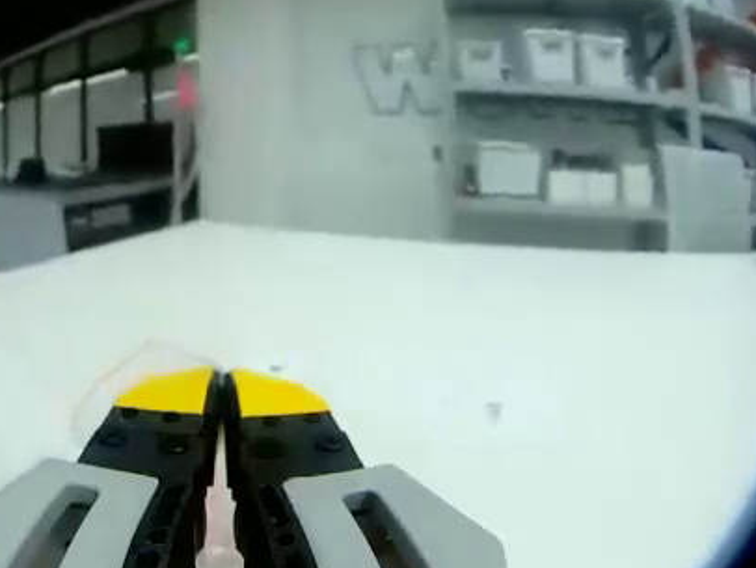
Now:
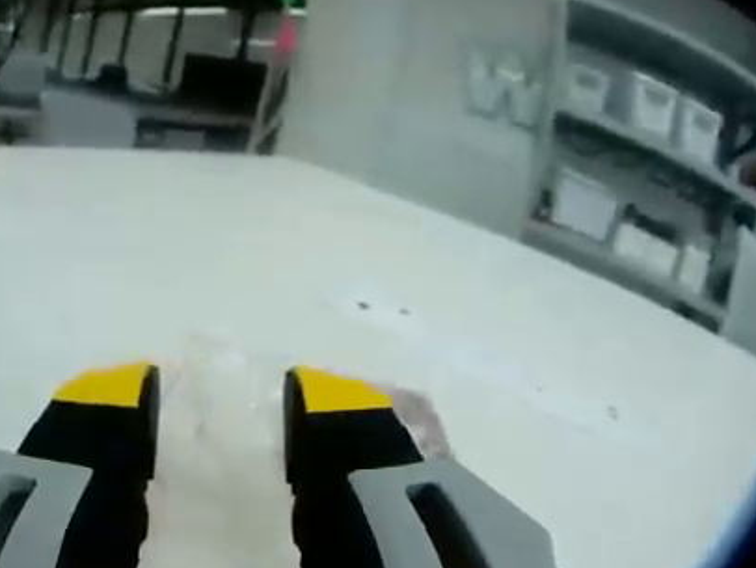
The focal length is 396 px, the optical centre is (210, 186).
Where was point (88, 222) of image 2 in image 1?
[21, 348]
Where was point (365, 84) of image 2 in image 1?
[269, 116]
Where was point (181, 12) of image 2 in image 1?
[84, 83]
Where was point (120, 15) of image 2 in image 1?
[28, 99]
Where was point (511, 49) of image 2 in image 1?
[401, 42]
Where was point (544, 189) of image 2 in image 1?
[465, 164]
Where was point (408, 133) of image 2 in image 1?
[322, 150]
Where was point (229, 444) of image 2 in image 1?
hidden
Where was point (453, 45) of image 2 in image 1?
[344, 55]
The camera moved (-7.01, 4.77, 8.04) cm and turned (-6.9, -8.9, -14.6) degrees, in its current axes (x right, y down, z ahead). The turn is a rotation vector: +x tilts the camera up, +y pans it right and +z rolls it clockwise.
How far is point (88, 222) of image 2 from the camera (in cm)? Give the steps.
Match in image 1: (21, 348)
Lens distortion: too large to triangulate
Depth ≈ 33.2 cm
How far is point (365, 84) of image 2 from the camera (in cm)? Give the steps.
Match in image 1: (269, 116)
Lens distortion: too large to triangulate
Depth ≈ 233.7 cm
